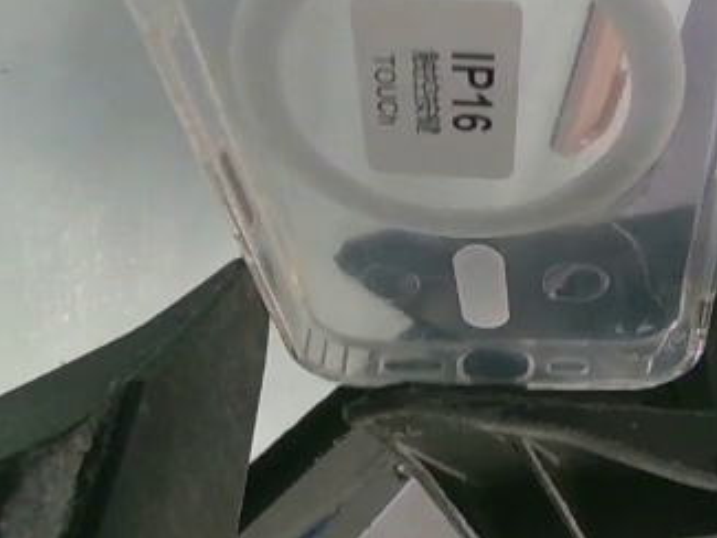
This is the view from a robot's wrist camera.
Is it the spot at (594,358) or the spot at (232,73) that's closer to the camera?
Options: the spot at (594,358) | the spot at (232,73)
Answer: the spot at (232,73)
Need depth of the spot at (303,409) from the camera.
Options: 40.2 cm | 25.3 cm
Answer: 40.2 cm
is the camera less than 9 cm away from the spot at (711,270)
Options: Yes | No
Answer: No
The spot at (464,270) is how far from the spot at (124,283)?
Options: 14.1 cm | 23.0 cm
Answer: 14.1 cm
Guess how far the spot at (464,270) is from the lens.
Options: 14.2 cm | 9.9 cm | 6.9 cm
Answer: 14.2 cm
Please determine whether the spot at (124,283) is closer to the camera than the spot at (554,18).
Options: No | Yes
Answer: No
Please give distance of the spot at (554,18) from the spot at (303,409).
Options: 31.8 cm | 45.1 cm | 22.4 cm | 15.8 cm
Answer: 31.8 cm
